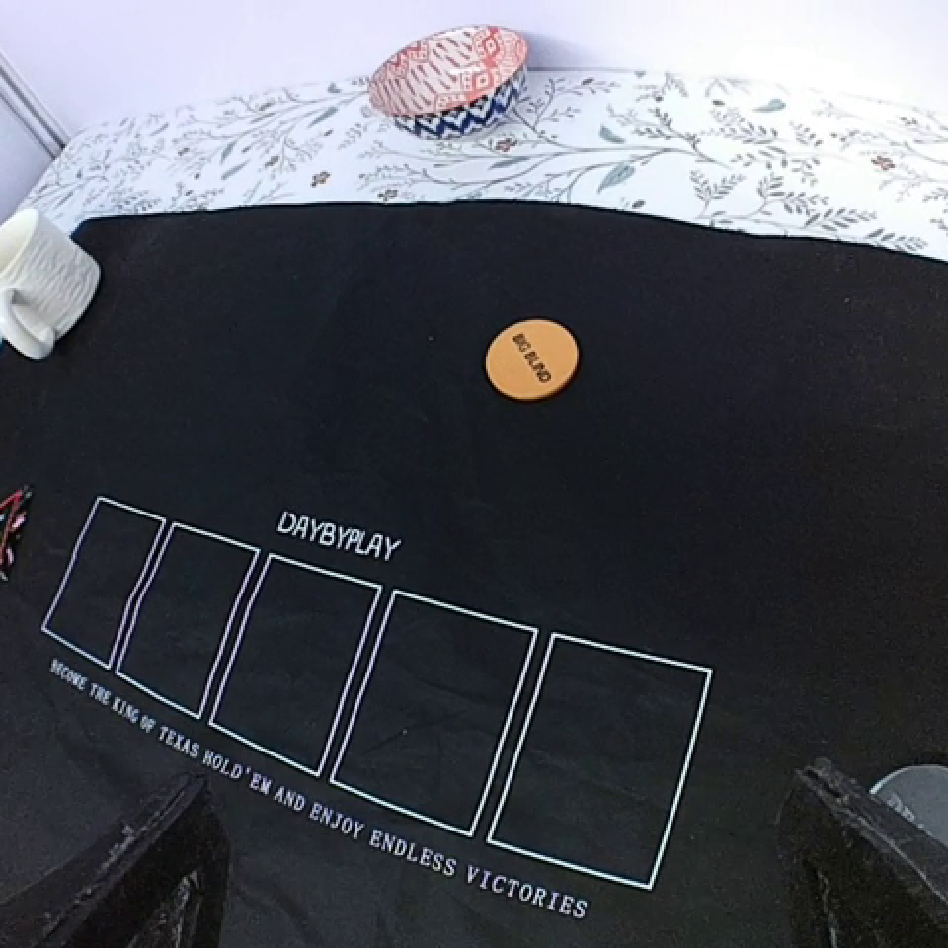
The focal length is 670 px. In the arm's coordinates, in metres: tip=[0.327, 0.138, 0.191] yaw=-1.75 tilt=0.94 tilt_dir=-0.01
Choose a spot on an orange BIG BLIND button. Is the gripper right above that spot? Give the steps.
Orange BIG BLIND button: at (532, 356)
Spot straight below the gripper: (607, 796)
Offset right in the picture: about -0.020 m
Offset up in the picture: about 0.215 m
Picture right, in the arm's axes = (cos(yaw), sin(yaw)) = (cos(-1.75), sin(-1.75)) = (-0.178, -0.984)
Picture up, in the arm's axes = (-sin(yaw), cos(yaw)) = (0.984, -0.178)
Move = offset right * picture right + offset up * picture up = -0.020 * (-0.178, -0.984) + 0.215 * (0.984, -0.178) = (0.215, -0.019) m
New position = tip + move = (0.327, 0.138) + (0.215, -0.019) = (0.542, 0.119) m
Length of the move = sqrt(0.215^2 + (-0.019)^2) = 0.216 m
Lined up (within 0.02 m)? 0.216 >= 0.02, so no
